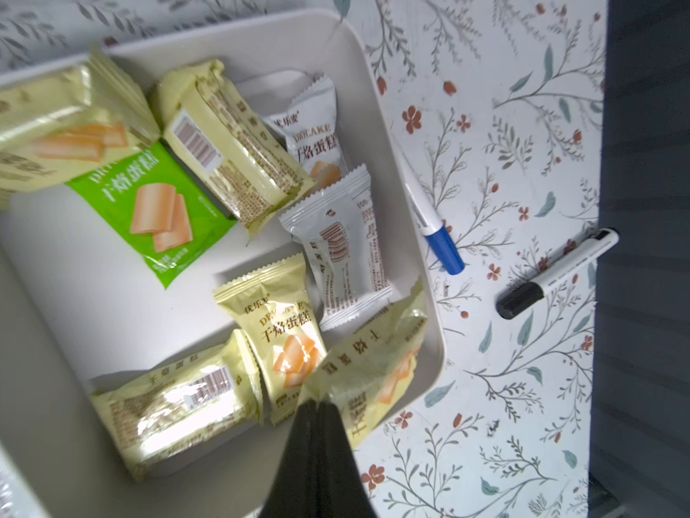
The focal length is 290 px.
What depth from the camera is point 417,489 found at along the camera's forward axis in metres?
0.248

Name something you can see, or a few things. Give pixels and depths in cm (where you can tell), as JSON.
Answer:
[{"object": "pale yellow cookie packet", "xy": [371, 359]}, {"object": "storage box", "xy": [53, 292], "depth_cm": 13.4}]

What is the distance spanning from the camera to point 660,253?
0.311 m

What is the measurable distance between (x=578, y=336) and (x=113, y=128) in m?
0.397

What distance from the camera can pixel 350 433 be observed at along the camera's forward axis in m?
0.093

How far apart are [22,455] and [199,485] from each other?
0.083m

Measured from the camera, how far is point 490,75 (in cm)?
23.4

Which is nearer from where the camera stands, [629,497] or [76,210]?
[76,210]

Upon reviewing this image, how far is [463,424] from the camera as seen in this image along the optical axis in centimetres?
26.1

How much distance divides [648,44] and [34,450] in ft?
1.710

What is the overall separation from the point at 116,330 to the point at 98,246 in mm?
43

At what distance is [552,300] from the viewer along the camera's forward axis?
0.948 feet

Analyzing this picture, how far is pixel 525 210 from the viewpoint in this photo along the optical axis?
0.865ft

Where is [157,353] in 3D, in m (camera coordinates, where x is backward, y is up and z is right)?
(-0.156, -0.050, -0.107)

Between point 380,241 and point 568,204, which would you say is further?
point 568,204

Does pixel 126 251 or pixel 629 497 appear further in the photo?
pixel 629 497

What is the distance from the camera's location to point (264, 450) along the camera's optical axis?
161 mm

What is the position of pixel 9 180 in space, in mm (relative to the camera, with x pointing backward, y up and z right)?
(-105, 30, -137)
